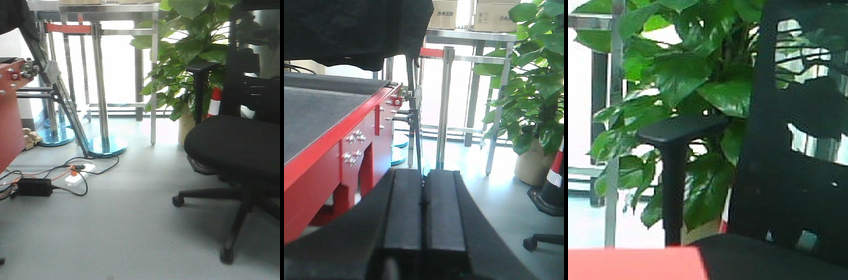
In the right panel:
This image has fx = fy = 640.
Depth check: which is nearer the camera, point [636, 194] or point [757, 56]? point [757, 56]
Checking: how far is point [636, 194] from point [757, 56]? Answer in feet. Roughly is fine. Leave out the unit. 2
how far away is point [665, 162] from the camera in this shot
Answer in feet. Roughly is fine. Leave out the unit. 4
